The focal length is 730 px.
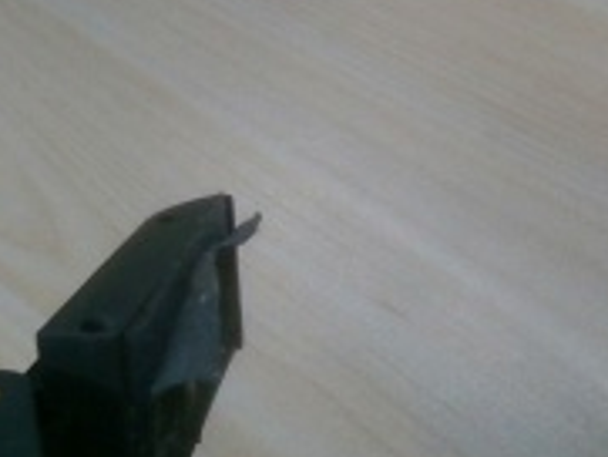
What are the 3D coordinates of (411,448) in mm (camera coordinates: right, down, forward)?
(20, 41, 135)

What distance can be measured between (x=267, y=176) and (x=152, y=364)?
0.106 m

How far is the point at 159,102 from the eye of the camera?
0.643 ft

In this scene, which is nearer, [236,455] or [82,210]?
[236,455]

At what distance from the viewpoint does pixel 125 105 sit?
19.8 cm

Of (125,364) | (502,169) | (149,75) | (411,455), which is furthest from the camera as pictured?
(149,75)

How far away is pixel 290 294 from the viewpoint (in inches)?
6.21

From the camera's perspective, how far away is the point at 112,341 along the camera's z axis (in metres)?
0.067

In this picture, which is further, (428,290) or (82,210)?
(82,210)

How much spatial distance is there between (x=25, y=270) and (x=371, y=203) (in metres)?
0.080

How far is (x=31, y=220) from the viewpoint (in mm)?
184

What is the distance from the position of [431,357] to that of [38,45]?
0.148 meters

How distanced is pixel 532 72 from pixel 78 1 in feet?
0.448

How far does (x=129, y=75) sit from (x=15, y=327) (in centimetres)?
7.4

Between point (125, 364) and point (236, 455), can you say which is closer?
point (125, 364)

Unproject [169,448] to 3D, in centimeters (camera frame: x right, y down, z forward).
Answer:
(-1.3, 2.2, 7.7)

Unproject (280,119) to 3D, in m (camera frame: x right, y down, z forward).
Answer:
(-0.005, -0.027, 0.184)

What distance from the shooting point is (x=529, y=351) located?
0.457 ft

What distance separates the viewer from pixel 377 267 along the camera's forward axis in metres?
0.156

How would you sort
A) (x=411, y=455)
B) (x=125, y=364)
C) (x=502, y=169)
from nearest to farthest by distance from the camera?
(x=125, y=364)
(x=411, y=455)
(x=502, y=169)

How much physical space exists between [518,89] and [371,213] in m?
0.049

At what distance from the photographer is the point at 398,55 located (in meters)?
0.187

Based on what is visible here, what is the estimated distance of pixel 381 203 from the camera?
0.540 feet
